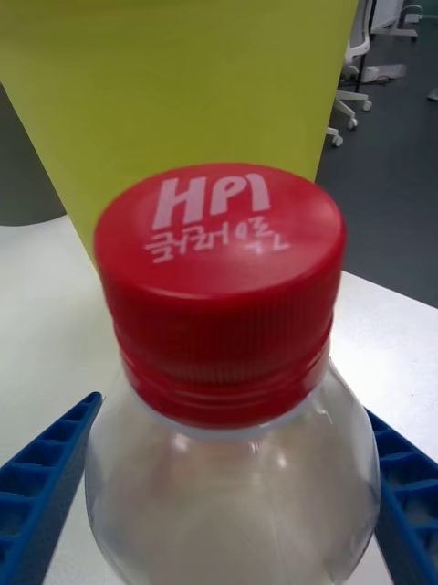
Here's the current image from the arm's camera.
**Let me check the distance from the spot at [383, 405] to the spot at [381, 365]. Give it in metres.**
approx. 0.035 m

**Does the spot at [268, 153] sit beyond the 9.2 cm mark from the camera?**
yes

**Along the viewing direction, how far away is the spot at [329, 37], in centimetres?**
approx. 15.4 cm

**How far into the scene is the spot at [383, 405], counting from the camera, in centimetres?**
approx. 25.2 cm

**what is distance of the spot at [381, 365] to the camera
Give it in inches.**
approx. 10.8 in

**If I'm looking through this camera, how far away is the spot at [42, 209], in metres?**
approx. 0.447 m

